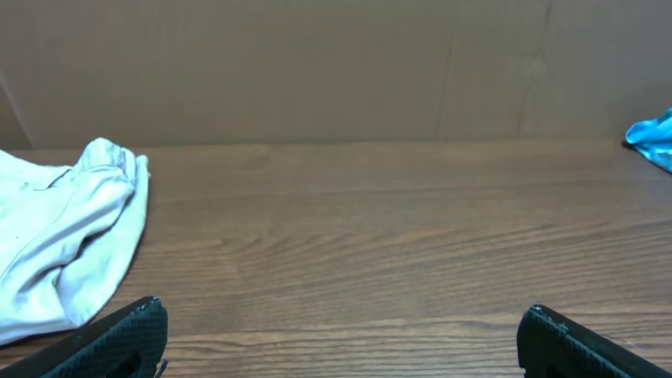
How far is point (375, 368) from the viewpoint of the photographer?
26.8 cm

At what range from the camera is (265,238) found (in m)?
0.400

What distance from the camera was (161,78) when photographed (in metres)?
0.559

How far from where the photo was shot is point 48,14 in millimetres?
508

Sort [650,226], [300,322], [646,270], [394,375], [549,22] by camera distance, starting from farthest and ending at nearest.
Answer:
[549,22]
[650,226]
[646,270]
[300,322]
[394,375]

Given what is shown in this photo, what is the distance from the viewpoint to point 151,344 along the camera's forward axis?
0.090 meters

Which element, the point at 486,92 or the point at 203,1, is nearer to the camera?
the point at 203,1

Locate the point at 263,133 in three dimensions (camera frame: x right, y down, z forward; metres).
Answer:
(-0.118, -0.090, 0.614)

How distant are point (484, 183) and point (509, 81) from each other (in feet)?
0.667

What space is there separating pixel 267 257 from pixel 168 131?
13.59 inches

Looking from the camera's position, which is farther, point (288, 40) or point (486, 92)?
point (486, 92)

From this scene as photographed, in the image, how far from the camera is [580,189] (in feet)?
1.609

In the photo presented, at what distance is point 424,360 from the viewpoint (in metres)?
0.273

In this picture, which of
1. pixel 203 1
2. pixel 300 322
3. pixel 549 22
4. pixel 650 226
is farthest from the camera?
pixel 549 22

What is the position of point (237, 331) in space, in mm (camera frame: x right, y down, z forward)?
(-78, 112, 296)

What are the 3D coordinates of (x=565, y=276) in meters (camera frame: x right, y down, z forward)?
(0.219, 0.083, 0.347)

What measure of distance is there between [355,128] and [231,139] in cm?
20.4

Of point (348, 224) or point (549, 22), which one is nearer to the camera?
point (348, 224)

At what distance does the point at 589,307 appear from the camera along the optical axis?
1.030 feet

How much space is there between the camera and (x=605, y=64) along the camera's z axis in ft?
1.924

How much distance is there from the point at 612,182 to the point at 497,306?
0.330 meters

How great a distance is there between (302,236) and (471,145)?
360 millimetres

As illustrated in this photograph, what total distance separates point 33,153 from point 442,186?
0.627m
